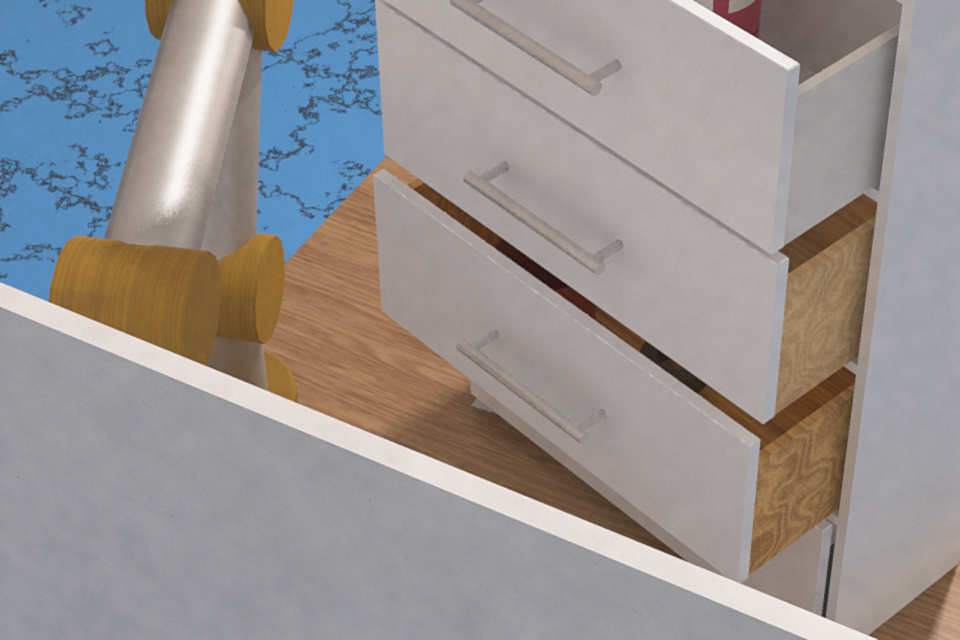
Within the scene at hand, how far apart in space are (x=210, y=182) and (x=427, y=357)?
47.1 centimetres

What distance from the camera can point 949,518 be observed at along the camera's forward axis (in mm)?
2010

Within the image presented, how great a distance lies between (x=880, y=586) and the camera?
6.506 feet

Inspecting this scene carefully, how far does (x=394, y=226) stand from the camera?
197.3cm

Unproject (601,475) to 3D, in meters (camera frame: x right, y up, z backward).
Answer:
(0.099, -0.126, -1.907)

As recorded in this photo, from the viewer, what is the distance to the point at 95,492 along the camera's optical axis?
171.9 centimetres

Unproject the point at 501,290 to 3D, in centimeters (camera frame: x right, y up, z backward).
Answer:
(1.7, 2.4, -188.7)

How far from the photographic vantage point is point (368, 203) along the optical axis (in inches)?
96.61

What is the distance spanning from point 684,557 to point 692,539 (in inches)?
8.97

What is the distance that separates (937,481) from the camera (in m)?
1.952

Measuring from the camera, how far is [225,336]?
209.3 cm

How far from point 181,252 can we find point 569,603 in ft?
1.499

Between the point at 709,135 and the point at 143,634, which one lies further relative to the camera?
the point at 143,634

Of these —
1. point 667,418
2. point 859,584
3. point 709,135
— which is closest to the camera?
point 709,135

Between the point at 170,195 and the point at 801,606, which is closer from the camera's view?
the point at 170,195

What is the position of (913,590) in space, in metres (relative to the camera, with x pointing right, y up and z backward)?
(0.376, -0.235, -2.037)

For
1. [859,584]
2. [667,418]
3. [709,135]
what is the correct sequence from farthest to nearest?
1. [859,584]
2. [667,418]
3. [709,135]

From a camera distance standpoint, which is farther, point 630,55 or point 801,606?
point 801,606

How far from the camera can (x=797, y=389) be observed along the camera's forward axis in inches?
68.13

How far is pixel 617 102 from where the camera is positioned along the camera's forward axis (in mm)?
1651

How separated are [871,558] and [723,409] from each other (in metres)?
0.173

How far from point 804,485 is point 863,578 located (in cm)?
16.8

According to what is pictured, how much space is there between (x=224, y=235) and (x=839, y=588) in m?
0.612
